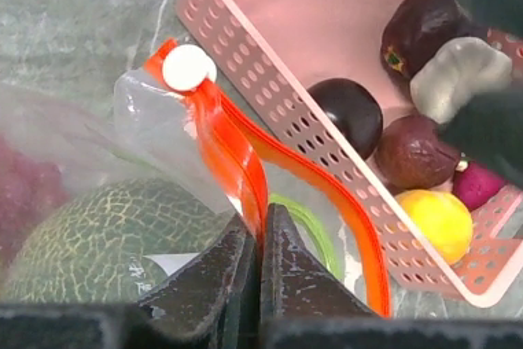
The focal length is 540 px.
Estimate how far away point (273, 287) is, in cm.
8.7
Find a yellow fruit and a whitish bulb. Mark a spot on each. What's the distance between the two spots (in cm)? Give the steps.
Yellow fruit: at (441, 223), depth: about 36.1 cm
Whitish bulb: at (455, 76), depth: about 39.3 cm
Offset across the image: about 10.5 cm
Depth offset = 39.3 - 36.1 = 3.2 cm
Distance = sqrt(offset across the image^2 + depth offset^2) = sqrt(10.5^2 + 3.2^2) = 11.0 cm
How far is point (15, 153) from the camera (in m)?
0.324
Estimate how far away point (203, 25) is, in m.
0.357
